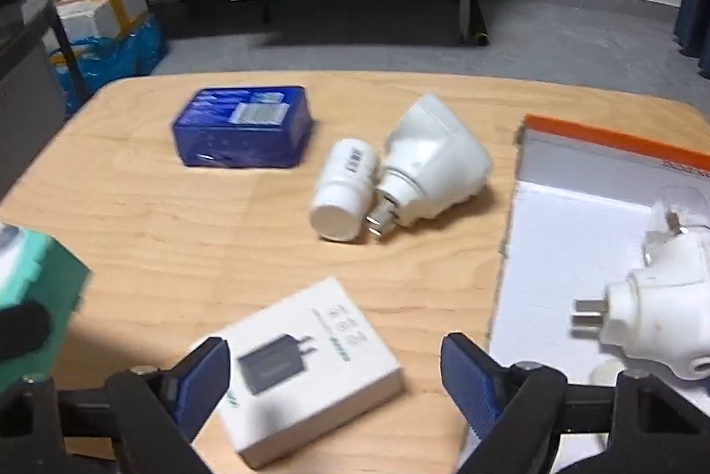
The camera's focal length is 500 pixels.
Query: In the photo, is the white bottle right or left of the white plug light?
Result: left
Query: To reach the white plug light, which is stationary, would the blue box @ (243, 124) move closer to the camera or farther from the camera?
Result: closer
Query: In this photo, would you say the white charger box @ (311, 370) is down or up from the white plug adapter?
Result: down
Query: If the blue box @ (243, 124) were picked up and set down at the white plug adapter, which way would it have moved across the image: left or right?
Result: right
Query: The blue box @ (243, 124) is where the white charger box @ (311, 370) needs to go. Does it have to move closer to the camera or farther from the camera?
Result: farther
